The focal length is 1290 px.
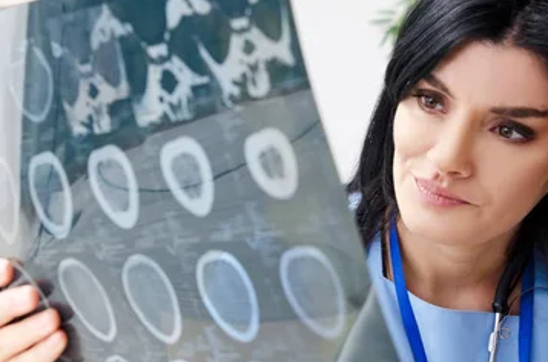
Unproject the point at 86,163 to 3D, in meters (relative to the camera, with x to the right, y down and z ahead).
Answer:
(-0.10, -0.01, 0.71)

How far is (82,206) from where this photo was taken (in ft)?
2.40

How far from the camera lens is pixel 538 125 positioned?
1028 mm

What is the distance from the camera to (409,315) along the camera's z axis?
1132mm

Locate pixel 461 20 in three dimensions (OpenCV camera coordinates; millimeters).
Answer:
(154, -132, 1062)

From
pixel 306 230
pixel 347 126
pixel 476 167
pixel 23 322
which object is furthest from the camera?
pixel 347 126

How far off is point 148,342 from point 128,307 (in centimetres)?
2

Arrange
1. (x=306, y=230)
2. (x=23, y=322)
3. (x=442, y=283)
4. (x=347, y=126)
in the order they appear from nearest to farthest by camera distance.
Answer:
(x=306, y=230) → (x=23, y=322) → (x=442, y=283) → (x=347, y=126)

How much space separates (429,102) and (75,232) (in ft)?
1.27

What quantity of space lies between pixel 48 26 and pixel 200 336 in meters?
0.19

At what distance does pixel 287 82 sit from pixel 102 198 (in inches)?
7.7

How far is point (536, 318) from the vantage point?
117 centimetres

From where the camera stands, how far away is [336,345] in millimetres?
591

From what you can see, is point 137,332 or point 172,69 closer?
point 172,69

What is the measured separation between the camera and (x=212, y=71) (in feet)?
1.92

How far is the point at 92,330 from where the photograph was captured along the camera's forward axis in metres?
0.78

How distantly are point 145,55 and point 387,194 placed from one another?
0.61 m

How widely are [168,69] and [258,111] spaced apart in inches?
2.6

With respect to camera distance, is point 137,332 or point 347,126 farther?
point 347,126

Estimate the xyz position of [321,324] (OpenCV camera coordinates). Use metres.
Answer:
(0.02, 0.07, 0.59)

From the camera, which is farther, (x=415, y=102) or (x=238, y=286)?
(x=415, y=102)

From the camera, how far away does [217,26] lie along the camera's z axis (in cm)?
57

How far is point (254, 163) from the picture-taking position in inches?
23.0
